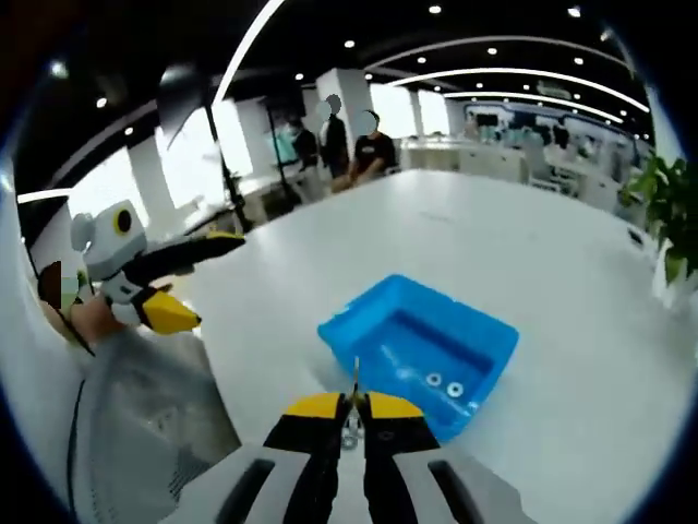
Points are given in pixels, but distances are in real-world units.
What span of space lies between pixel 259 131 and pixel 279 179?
95.29 inches

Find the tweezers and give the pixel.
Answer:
[357,382]

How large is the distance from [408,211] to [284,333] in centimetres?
48.0

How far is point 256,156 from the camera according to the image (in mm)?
3588

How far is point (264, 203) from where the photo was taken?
2.721 metres

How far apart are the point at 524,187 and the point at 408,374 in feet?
3.126

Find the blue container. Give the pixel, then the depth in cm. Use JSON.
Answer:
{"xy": [420, 342], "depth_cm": 25.3}

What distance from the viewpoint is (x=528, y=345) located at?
20.6 centimetres

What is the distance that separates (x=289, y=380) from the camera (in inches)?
9.68

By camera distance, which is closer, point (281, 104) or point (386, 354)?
point (386, 354)

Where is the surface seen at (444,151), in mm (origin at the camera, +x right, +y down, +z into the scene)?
(1310, -1817, 2688)

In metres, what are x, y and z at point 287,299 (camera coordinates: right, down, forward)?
(-0.109, 0.033, 0.380)

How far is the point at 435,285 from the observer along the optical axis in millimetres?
335

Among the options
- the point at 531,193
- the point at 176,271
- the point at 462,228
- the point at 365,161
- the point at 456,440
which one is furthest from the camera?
the point at 365,161

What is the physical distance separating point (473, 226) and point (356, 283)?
32.2 centimetres

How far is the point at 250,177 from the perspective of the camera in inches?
145.70

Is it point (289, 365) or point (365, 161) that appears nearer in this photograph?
point (289, 365)

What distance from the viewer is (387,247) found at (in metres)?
0.462

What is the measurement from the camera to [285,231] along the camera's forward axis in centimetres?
67.1
